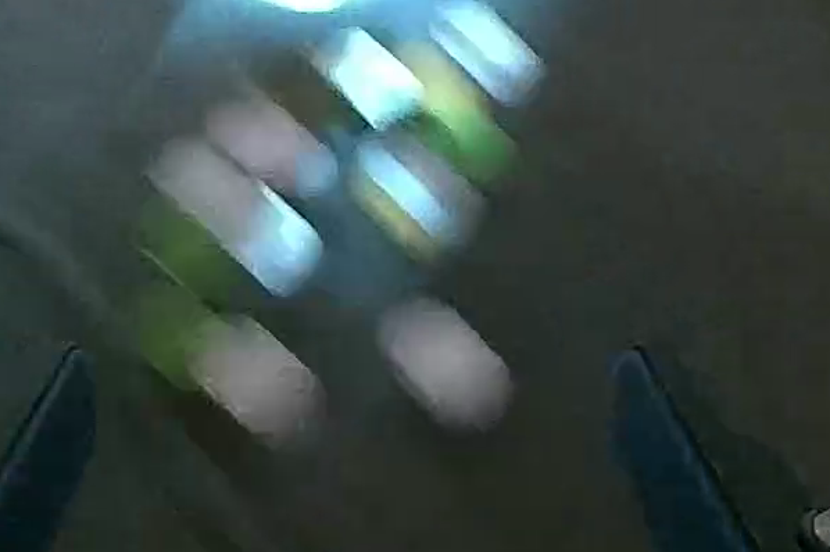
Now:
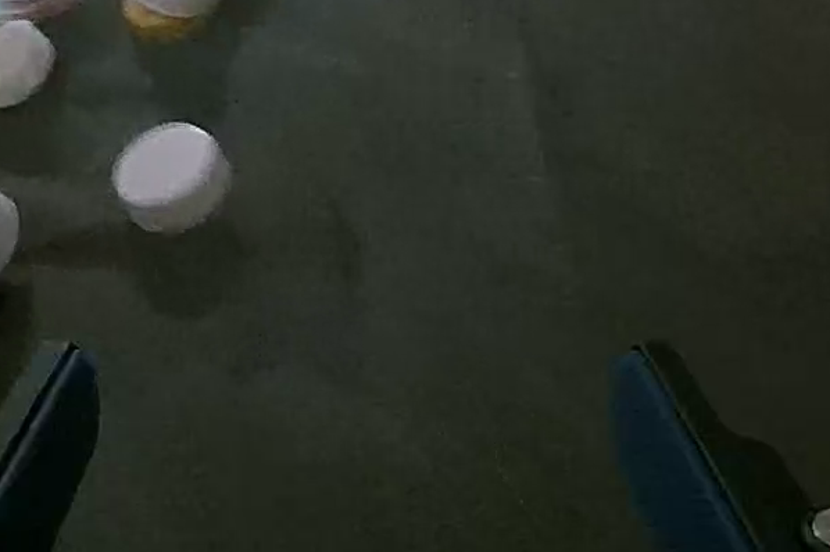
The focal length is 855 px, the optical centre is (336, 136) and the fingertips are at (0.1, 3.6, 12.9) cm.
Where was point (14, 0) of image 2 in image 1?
[243, 159]
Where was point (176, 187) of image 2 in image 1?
[473, 397]
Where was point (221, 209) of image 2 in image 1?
[502, 412]
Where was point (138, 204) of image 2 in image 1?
[435, 404]
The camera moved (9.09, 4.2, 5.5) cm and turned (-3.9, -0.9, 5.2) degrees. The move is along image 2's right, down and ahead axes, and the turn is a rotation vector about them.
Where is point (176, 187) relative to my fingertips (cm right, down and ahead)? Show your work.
Match in image 1: (473, 397)
Lens distortion: small
Corrected for the turn = (473, 397) rotated by (3.9, 0.9, -5.2) degrees = (504, 322)
Disparity in x = 504 - 176 = 328 px
Pixels from centre = 504 - 336 = 168 px
Depth = (focal length * move right - pixels from centre * move ahead) / disparity = (855 * 9.09 - 168 * 5.5) / 328 = (7771.95 - 924) / 328 = 6847.95 / 328 = 20.9 cm
Right of the camera = (x - centre x) * depth / focal length = (176 - 336) * 20.9 / 855 = -3.9 cm
Down from the camera = (y - centre y) * depth / focal length = (187 - 136) * 20.9 / 855 = 1.2 cm
Offset = (right, down, depth) - fingertips = (-3.9, 1.2, 20.9) - (0.1, 3.6, 12.9) = (-4.0, -2.4, 8.0) cm
Would the fingertips close on that exact spot? no
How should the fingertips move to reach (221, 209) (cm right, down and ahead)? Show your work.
Match in image 1: (502, 412)
Lens distortion: small
Corrected for the turn = (502, 412) rotated by (3.9, 0.9, -5.2) degrees = (534, 334)
Disparity in x = 534 - 221 = 313 px
Pixels from centre = 534 - 336 = 198 px
Depth = (focal length * move right - pixels from centre * move ahead) / disparity = (855 * 9.09 - 198 * 5.5) / 313 = (7771.95 - 1089) / 313 = 6682.95 / 313 = 21.4 cm
Right of the camera = (x - centre x) * depth / focal length = (221 - 336) * 21.4 / 855 = -2.9 cm
Down from the camera = (y - centre y) * depth / focal length = (209 - 136) * 21.4 / 855 = 1.8 cm
Offset = (right, down, depth) - fingertips = (-2.9, 1.8, 21.4) - (0.1, 3.6, 12.9) = (-3.0, -1.8, 8.5) cm
Would the fingertips close on that exact spot? no
